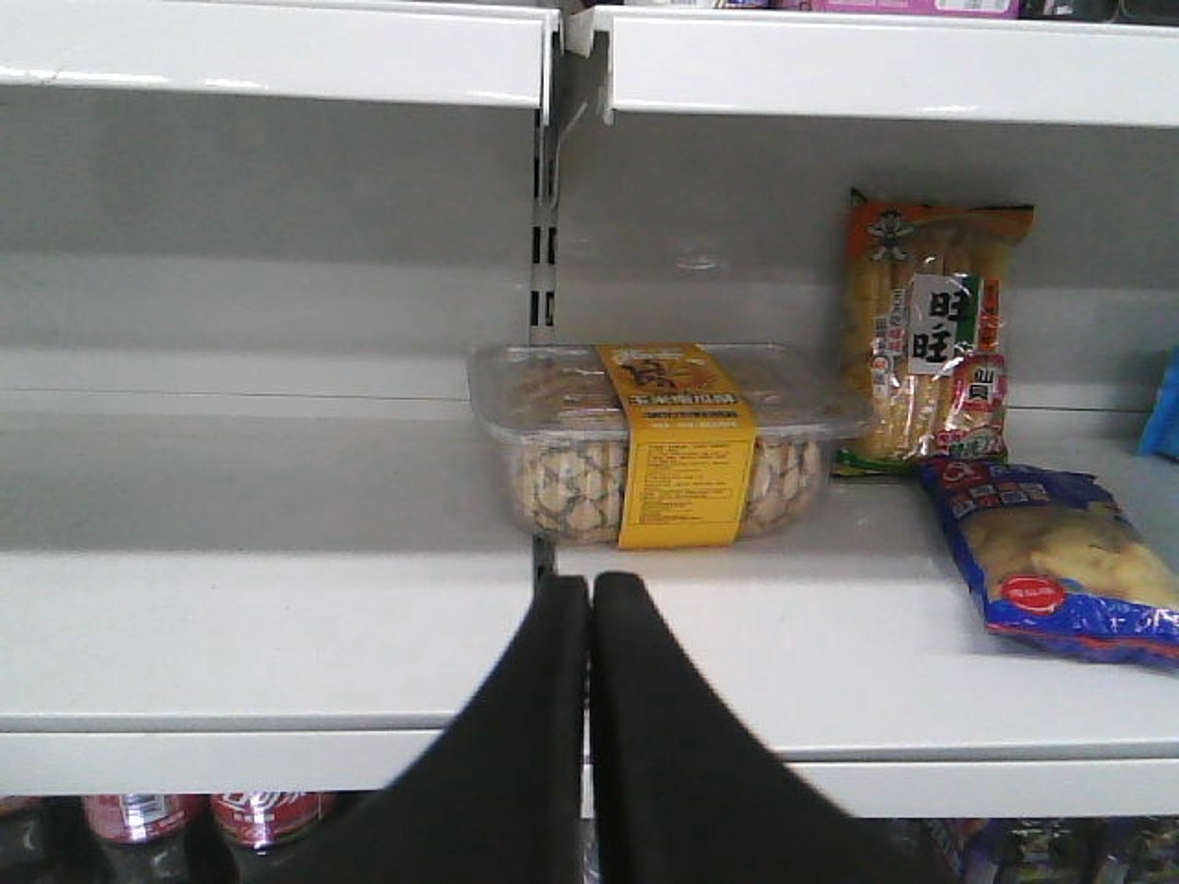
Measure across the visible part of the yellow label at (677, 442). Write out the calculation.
Physical span: about 7.3 cm
Edge pixels: (631, 448), (755, 434)
Span in the image = sqrt((755 - 631)^2 + (448 - 434)^2) = 125 px
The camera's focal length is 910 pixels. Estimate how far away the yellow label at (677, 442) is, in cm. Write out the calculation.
Distance = focal length * physical span / span in the image = 910 * 7.3 / 125 = 53.1 cm
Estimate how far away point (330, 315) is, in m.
0.69
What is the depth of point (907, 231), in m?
0.65
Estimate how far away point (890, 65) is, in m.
0.29
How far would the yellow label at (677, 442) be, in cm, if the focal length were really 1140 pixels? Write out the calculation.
Distance = focal length * physical span / span in the image = 1140 * 7.3 / 125 = 66.6 cm
